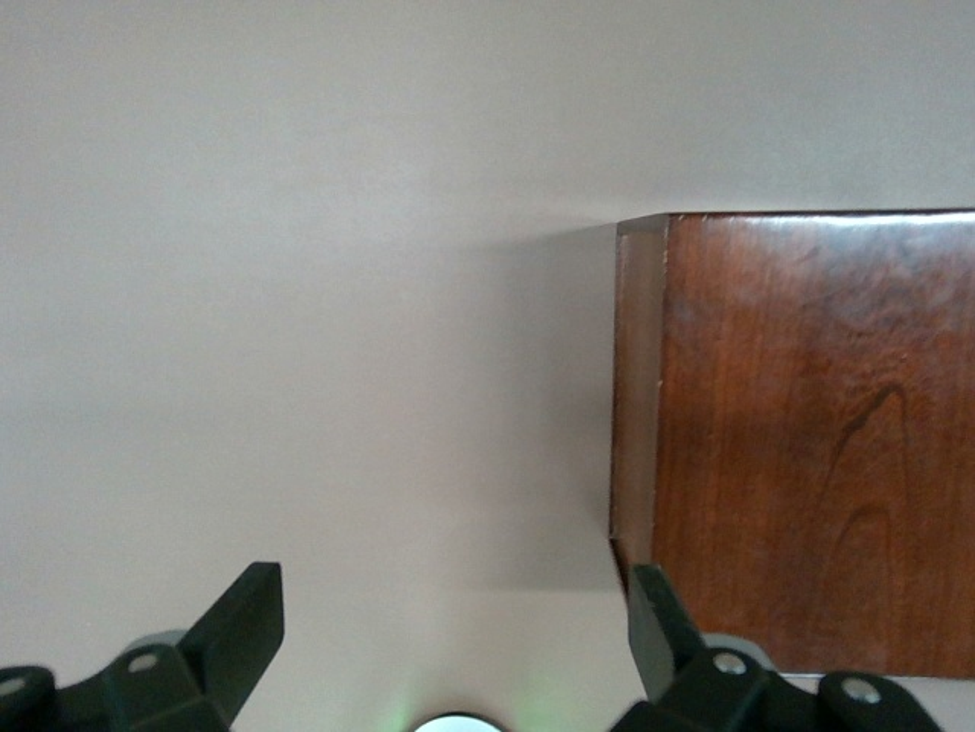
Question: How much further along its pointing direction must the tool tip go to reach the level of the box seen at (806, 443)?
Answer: Roughly 243 mm

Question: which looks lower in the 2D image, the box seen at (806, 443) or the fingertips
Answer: The fingertips

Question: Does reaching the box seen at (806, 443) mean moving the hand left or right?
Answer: Right

